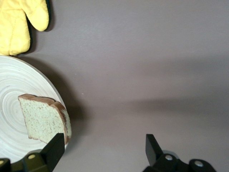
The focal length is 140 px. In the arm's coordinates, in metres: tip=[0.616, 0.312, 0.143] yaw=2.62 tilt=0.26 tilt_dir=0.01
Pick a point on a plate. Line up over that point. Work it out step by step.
Plate: at (14, 104)
Where the gripper would land: (124, 97)
Gap right in the image ≈ -0.286 m
Gap up in the image ≈ -0.030 m
Image right, in the arm's axes = (cos(yaw), sin(yaw)) = (cos(2.62), sin(2.62)) = (-0.867, 0.498)
Image up, in the arm's axes = (-sin(yaw), cos(yaw)) = (-0.498, -0.867)
Move = gap right × image right + gap up × image up = -0.286 × (-0.867, 0.498) + (-0.030) × (-0.498, -0.867) = (0.263, -0.116) m
Goal = tip + move = (0.616, 0.312) + (0.263, -0.116) = (0.879, 0.196) m
Distance to move = √(0.263² + (-0.116)²) = 0.287 m
Lined up before moving (within 0.02 m)? 0.287 ≥ 0.02, so no
